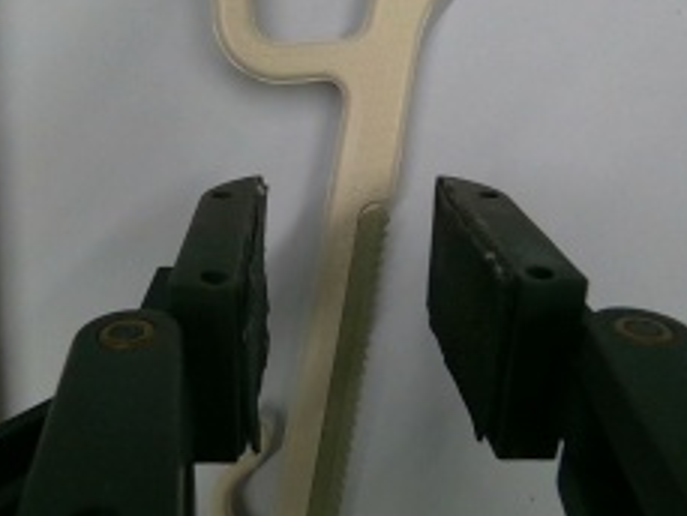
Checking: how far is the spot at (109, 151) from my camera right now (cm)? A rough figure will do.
12 cm
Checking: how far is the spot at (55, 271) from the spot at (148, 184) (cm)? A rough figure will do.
2 cm
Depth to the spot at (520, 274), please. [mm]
75 mm
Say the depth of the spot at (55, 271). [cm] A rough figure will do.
12 cm
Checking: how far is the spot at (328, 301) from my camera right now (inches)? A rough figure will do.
5 in
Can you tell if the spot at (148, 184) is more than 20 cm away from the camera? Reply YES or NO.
NO
